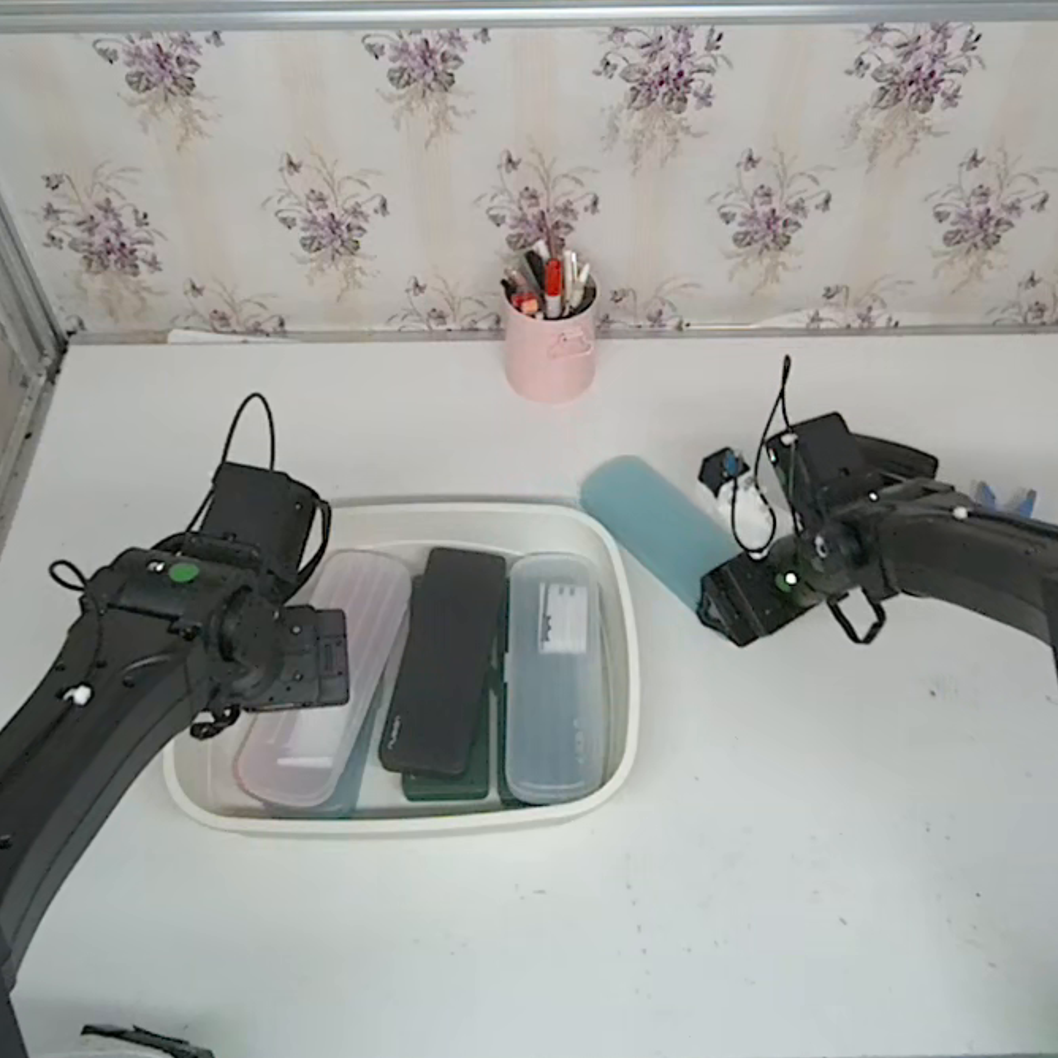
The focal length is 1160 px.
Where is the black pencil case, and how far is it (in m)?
(450, 627), 0.955 m
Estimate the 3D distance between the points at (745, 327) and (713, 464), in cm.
36.6
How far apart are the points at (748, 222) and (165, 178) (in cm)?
57.5
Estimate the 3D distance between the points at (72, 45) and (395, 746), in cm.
66.4
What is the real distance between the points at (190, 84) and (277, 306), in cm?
26.4
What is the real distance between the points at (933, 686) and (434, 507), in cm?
44.6
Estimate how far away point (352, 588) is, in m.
0.959
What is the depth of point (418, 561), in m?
0.991
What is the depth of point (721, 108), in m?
1.080
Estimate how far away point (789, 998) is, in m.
0.815
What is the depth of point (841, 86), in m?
1.067
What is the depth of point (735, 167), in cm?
113.2
